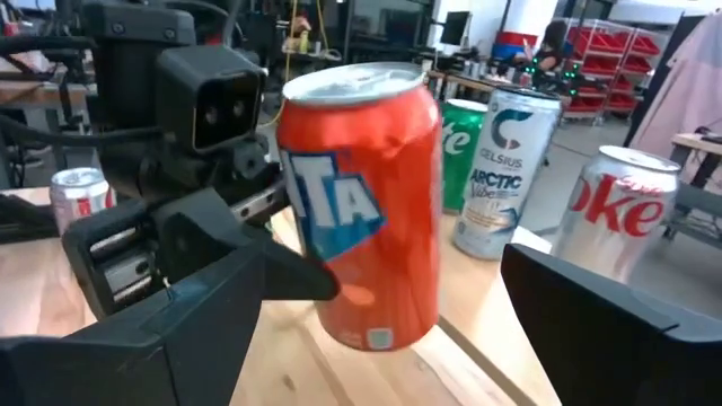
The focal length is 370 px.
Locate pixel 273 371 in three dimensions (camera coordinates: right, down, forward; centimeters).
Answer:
(-8.8, 17.8, 37.6)

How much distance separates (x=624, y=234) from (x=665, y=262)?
9.160ft

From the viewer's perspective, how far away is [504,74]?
3.451 m

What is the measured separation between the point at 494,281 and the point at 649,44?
263.41 inches

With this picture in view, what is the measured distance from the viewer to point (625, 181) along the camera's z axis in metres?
0.270

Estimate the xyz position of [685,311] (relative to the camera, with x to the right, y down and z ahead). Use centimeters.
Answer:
(5.9, 2.1, 6.6)

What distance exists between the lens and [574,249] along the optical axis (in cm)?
30.7

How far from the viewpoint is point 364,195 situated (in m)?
0.127

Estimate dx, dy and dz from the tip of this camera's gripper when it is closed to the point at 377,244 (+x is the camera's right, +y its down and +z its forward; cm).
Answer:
(-0.4, -0.2, 2.8)

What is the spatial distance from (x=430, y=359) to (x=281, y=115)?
0.369 metres

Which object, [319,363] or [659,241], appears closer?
[319,363]

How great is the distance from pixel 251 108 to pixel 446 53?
13.558 ft

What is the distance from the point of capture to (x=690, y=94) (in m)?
3.396

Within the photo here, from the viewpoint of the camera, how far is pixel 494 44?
4.099 metres

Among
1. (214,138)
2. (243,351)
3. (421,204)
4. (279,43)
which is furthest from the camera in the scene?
(279,43)

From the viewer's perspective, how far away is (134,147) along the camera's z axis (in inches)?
9.09

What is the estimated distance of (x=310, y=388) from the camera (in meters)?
0.364

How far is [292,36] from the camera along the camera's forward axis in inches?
161.26

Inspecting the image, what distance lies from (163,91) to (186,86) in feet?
0.074

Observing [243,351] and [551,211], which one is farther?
[551,211]

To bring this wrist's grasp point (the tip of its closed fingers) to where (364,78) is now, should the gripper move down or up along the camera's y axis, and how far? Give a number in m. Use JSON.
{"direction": "up", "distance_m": 0.064}

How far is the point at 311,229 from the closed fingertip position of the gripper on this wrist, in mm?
44

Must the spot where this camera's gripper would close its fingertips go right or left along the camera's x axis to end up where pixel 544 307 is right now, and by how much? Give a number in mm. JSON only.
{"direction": "right", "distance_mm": 34}

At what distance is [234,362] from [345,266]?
0.065m

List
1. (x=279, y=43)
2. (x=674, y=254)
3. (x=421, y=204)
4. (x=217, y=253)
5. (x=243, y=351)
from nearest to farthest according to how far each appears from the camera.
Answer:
(x=243, y=351)
(x=421, y=204)
(x=217, y=253)
(x=674, y=254)
(x=279, y=43)

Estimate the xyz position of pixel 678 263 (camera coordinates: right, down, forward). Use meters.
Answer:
(2.104, 0.424, 2.381)
